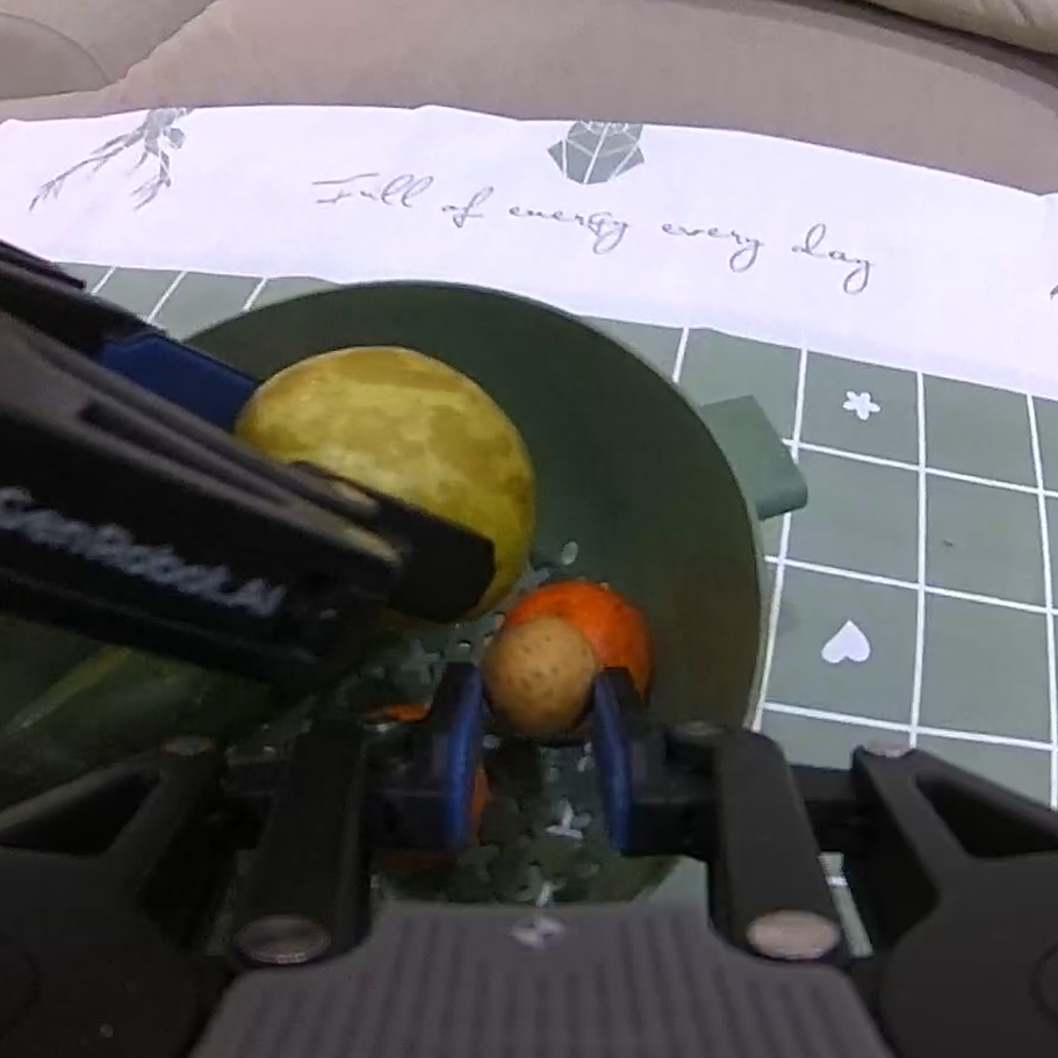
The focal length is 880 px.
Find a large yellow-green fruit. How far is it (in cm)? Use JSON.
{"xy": [393, 419], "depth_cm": 16.7}
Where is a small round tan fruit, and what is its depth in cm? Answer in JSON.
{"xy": [535, 666], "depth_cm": 14.4}
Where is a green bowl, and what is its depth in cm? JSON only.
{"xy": [657, 488], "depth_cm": 22.4}
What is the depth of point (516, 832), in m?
0.226
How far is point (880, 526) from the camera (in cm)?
27.7
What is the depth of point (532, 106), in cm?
45.6
